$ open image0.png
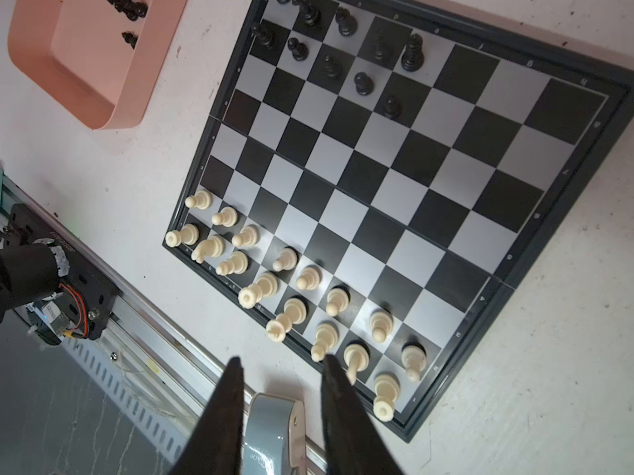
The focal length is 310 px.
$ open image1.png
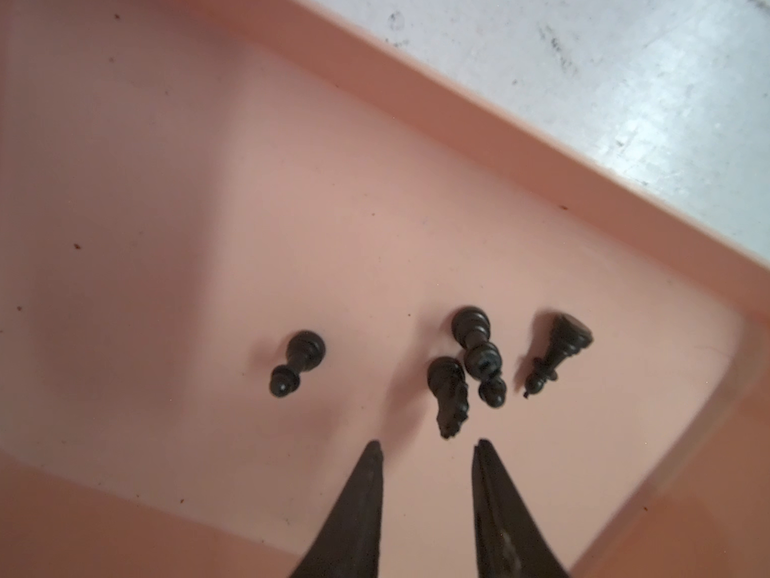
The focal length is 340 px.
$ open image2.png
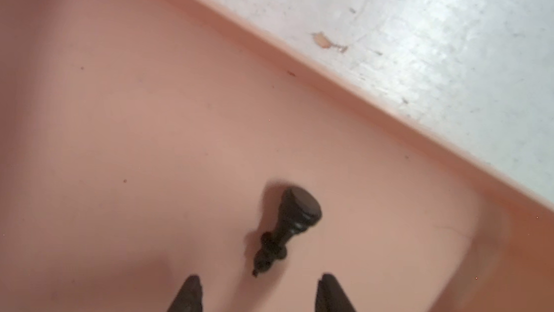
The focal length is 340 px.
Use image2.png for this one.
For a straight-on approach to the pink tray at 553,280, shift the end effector 3 inches right and 0 inches up.
